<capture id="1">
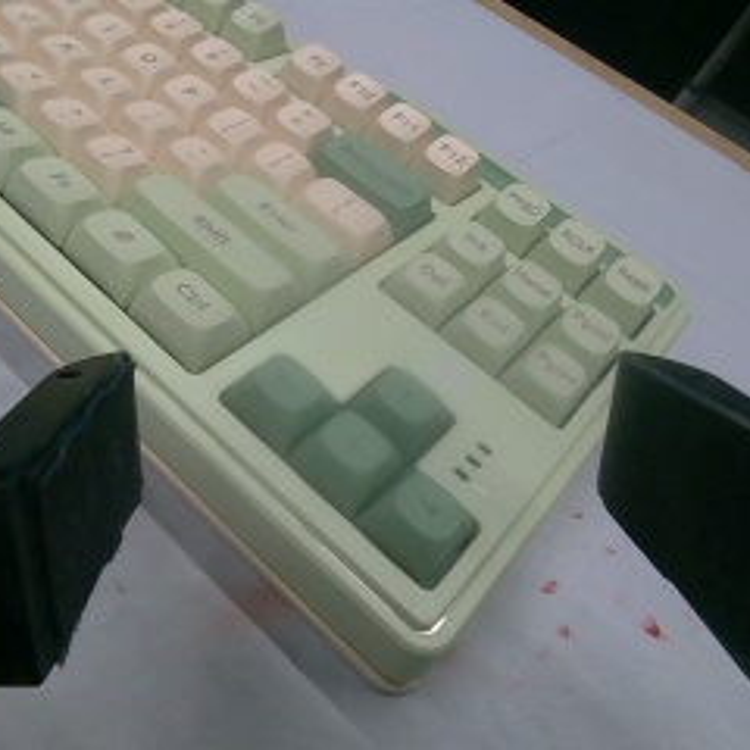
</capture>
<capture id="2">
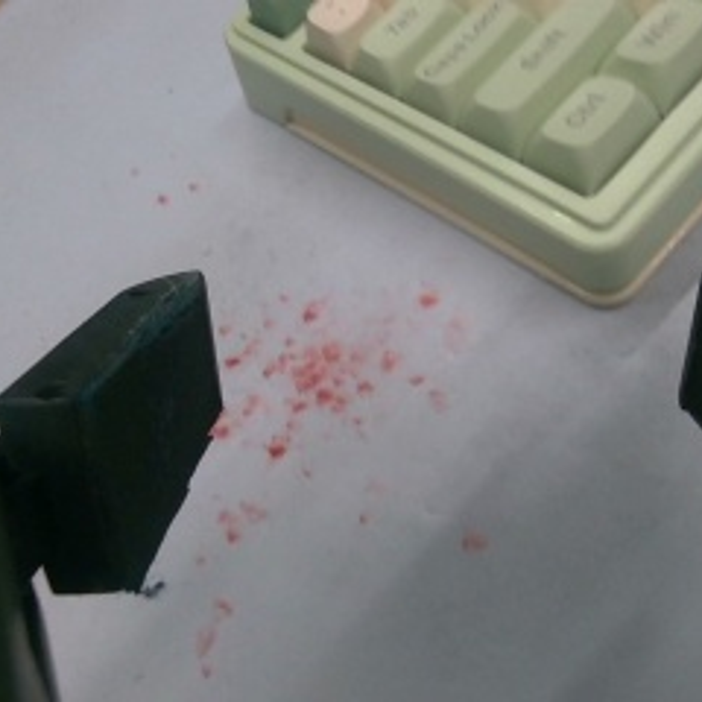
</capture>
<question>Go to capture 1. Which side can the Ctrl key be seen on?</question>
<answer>Left</answer>
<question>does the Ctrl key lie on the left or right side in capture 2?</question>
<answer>Right</answer>
